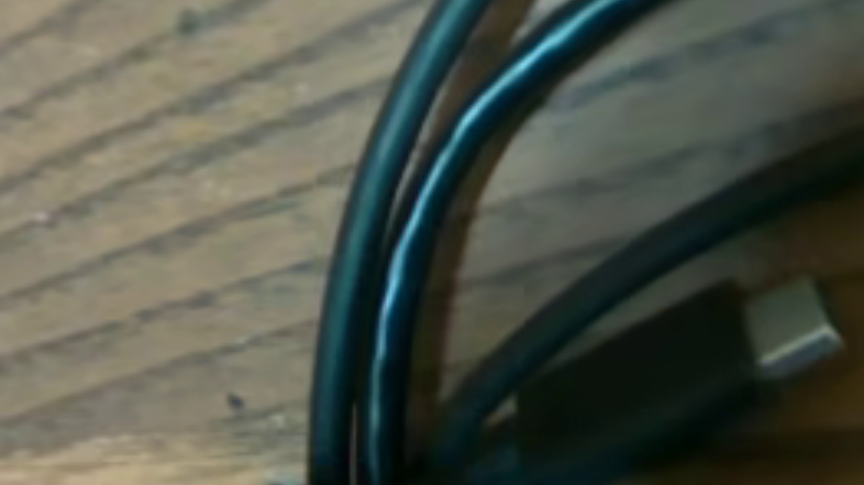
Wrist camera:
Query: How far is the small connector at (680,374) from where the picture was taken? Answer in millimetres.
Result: 91mm
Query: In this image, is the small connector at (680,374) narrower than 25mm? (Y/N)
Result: Y
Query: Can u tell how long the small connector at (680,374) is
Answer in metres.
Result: 0.031m
